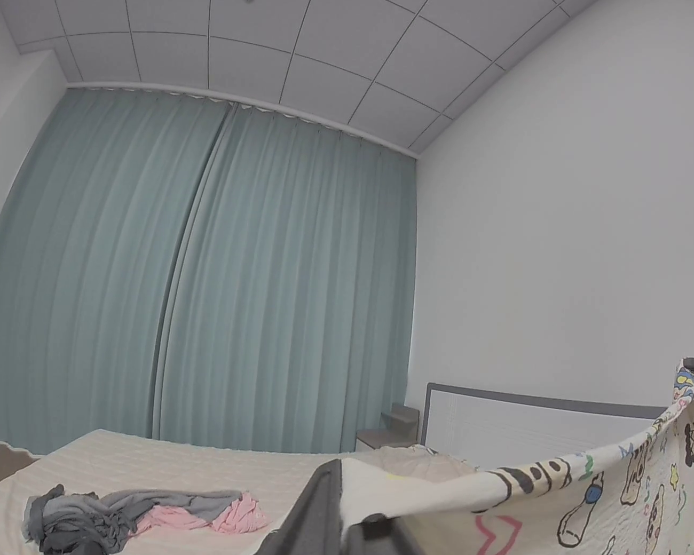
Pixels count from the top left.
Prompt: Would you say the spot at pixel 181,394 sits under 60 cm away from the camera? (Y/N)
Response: N

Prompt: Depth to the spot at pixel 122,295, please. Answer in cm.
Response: The spot at pixel 122,295 appears at a camera distance of 141.7 cm.

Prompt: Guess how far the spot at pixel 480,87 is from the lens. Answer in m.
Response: Looking through the camera, the spot at pixel 480,87 is about 1.762 m away.

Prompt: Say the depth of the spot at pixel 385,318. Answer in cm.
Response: The spot at pixel 385,318 lies at roughly 206.5 cm from the camera.

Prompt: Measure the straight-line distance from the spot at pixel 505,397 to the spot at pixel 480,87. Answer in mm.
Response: A straight line from the spot at pixel 505,397 to the spot at pixel 480,87 would be 2103 mm long.

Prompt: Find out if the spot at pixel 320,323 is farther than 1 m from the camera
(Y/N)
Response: Y

